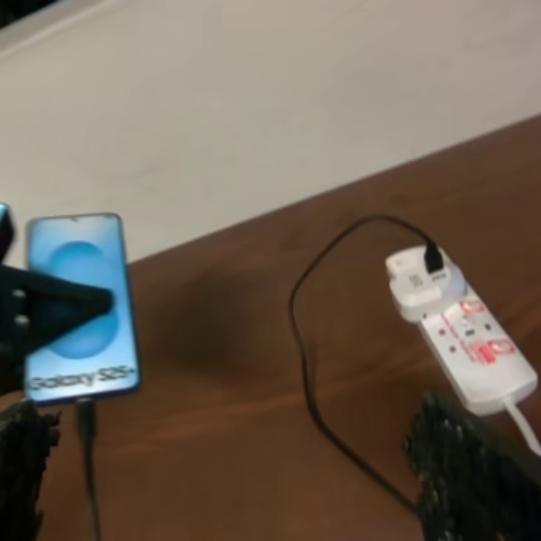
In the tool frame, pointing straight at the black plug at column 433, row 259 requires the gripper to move down.
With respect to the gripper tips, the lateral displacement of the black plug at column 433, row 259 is 21.1 centimetres right.
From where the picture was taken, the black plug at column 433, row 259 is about 48.1 centimetres away.
